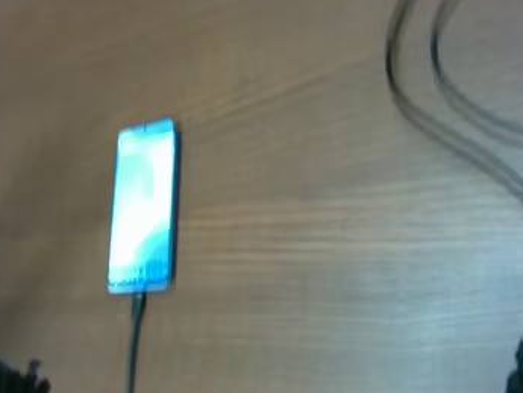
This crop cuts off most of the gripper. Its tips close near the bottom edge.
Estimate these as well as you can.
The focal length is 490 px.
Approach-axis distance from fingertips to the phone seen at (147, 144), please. 40.4 centimetres
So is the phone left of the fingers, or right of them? left
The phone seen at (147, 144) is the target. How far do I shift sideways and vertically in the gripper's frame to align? left by 12.6 centimetres; down by 7.6 centimetres
